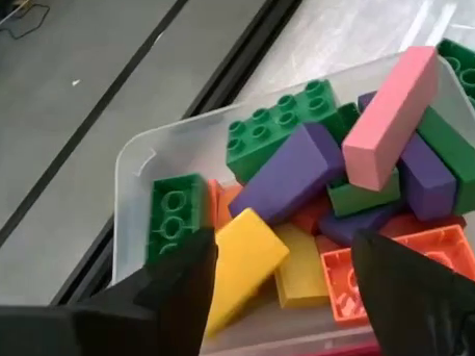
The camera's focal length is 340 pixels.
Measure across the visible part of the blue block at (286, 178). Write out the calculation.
Physical size ≈ 2.8 cm
Endpoints: (268, 161), (309, 199)
Size in the image = √((309 − 268)² + (199 − 161)²) = 56 px
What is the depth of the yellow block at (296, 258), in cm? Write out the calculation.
Physical size ≈ 4.4 cm
Endpoints: (290, 224), (305, 306)
Size in the image = √((305 − 290)² + (306 − 224)²) = 83 px
Distance = focal length × physical size / size in the image = 340 × 4.4 / 83 = 18.0 cm
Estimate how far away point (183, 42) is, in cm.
164.3
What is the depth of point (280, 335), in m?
0.18
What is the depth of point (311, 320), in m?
0.18
